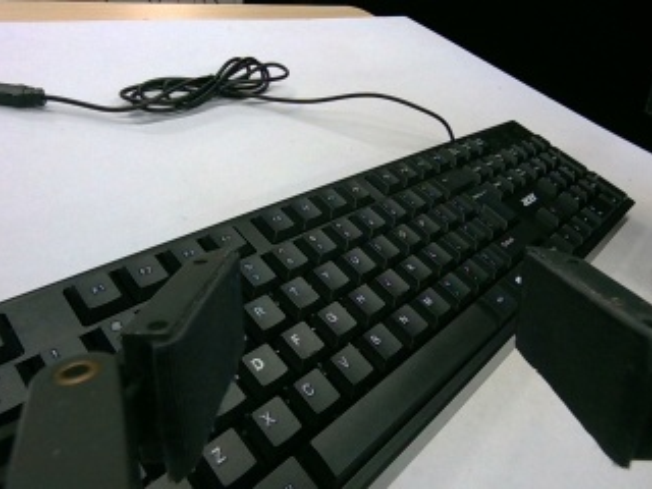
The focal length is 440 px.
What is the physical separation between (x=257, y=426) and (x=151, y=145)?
0.196 m

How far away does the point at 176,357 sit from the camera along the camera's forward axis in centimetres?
6.6

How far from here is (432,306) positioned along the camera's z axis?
0.204 metres

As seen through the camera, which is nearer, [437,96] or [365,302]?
[365,302]

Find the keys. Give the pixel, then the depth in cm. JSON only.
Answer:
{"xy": [322, 296], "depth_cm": 19.7}

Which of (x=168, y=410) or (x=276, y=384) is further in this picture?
(x=276, y=384)

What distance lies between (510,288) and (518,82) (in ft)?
1.389

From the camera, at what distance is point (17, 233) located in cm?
20.6

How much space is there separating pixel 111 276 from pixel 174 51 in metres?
0.269

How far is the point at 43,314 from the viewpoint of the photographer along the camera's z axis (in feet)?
0.519

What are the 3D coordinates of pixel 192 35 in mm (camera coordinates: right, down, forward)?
(-122, -192, 410)

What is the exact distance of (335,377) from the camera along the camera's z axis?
0.170m

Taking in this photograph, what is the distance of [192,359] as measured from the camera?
2.85 inches

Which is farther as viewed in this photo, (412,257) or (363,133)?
(363,133)

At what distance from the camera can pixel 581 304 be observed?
7.8 cm

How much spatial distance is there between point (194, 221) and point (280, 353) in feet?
0.326

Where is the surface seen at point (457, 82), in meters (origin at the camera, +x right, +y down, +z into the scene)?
(0.149, -0.183, 0.493)

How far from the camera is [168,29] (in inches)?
16.02
